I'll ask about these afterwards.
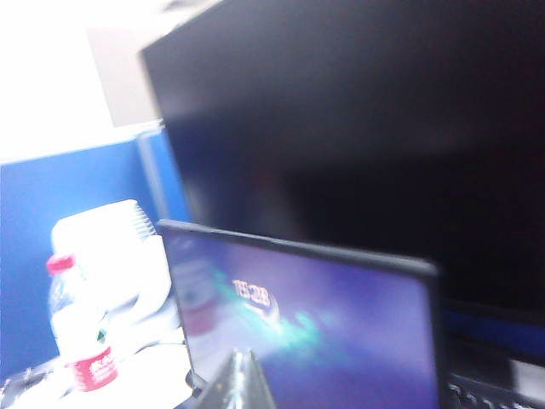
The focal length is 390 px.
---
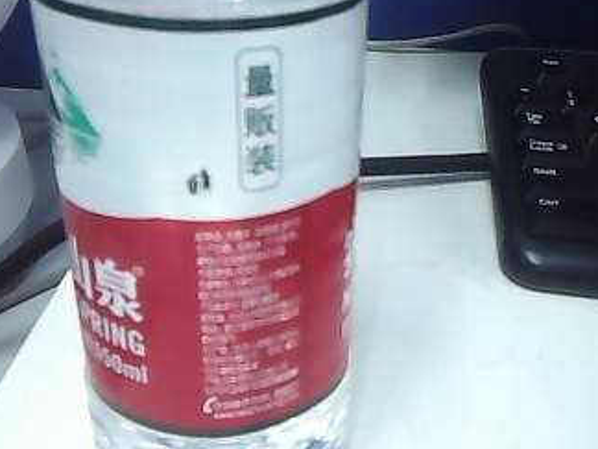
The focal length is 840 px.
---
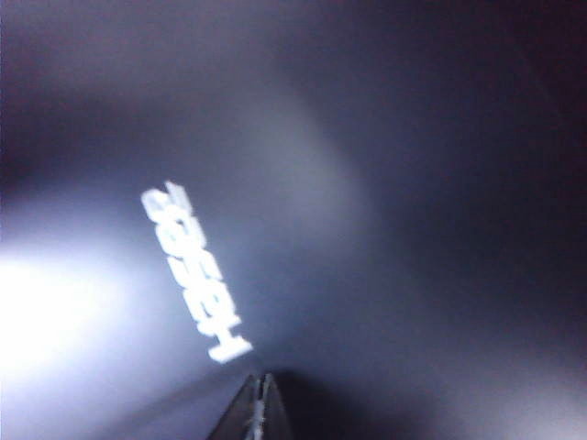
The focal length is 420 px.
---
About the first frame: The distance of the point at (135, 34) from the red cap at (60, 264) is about 144.8 cm.
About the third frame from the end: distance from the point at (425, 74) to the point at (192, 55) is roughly 31.2 cm
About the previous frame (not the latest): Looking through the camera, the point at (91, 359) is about 18.1 cm away.
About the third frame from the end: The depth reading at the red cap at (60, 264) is 52.0 cm.
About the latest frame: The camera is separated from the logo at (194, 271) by 11.7 cm.
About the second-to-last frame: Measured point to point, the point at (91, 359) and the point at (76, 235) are 3.0 cm apart.
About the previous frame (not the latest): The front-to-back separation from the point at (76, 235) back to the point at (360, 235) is 14.9 cm.
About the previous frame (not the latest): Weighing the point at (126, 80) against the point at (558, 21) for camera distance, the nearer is the point at (126, 80).
